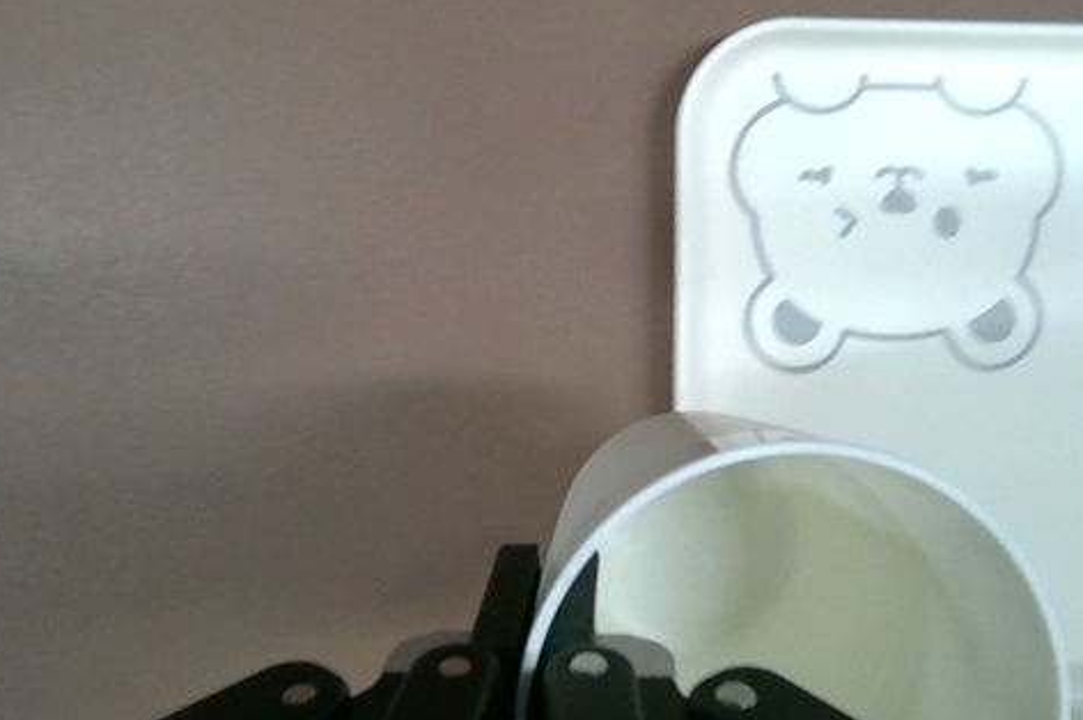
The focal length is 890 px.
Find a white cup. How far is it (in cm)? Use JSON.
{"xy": [824, 565], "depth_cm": 19.0}
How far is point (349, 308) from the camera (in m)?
0.265
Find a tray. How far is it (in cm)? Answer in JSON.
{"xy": [1013, 260], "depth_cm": 27.4}
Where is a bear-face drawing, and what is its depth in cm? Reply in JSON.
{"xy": [895, 202], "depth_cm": 27.0}
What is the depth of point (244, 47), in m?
0.258
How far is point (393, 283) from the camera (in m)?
0.265
